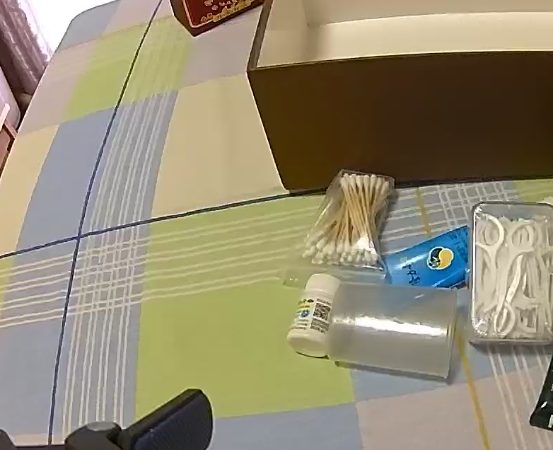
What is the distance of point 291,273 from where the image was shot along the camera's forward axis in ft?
1.215

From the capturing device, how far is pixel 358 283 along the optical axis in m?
0.344

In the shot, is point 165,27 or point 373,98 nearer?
point 373,98

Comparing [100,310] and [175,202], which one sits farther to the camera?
[175,202]

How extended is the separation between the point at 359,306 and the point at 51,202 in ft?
1.085

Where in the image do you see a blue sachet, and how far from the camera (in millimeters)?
(432, 258), 339 millimeters

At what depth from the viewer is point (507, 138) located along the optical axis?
343 millimetres

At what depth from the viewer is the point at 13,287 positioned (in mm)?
432

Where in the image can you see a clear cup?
[393,332]

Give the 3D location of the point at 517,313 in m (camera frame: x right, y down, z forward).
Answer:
(0.138, 0.050, 0.277)

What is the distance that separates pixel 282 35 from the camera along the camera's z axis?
42.9 centimetres

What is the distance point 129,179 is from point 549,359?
37.8 centimetres

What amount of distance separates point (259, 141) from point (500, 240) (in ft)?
0.784

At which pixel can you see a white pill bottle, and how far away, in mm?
(315, 315), 314 mm

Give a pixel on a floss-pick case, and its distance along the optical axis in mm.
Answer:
(513,276), 285 mm

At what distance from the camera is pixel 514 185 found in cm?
37.4

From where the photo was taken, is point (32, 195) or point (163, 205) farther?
point (32, 195)

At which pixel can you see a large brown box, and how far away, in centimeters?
[460, 127], 34.2 centimeters

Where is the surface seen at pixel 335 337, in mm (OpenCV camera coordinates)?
(34, 67, 306)

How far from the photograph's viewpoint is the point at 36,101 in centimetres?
60.8

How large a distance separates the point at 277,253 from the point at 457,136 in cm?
15.4

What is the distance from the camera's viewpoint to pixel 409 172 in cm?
38.5
